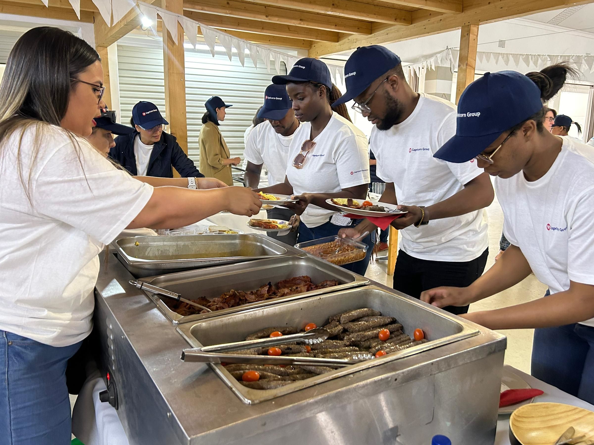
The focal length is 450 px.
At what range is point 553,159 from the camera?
1330 mm

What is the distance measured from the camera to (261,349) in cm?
115

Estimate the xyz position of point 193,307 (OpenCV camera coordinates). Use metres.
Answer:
(-0.32, 0.27, 1.42)

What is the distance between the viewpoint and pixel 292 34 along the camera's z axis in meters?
7.23

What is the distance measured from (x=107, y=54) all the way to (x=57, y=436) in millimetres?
6810

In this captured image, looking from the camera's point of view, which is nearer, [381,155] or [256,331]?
[256,331]

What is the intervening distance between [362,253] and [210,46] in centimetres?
330

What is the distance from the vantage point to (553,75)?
2265 millimetres

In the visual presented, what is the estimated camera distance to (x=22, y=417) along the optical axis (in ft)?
4.06

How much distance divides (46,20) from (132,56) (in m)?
1.68

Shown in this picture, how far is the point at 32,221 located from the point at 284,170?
94.4 inches

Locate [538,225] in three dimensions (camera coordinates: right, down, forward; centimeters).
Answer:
(75, 1, 140)

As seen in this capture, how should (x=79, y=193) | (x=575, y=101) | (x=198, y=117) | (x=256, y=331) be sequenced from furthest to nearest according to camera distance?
1. (x=575, y=101)
2. (x=198, y=117)
3. (x=256, y=331)
4. (x=79, y=193)

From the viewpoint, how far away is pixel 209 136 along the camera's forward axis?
5.60 m

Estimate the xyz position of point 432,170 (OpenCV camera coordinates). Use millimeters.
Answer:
(624, -237, 2077)

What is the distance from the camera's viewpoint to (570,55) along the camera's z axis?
29.3ft

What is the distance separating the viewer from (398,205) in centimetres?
214

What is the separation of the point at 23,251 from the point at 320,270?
97cm

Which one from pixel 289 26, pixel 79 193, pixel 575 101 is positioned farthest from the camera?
pixel 575 101

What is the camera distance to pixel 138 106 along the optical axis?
365 cm

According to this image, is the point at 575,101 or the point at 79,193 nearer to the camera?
the point at 79,193

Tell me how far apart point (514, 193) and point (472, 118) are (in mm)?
366

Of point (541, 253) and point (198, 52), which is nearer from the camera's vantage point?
point (541, 253)
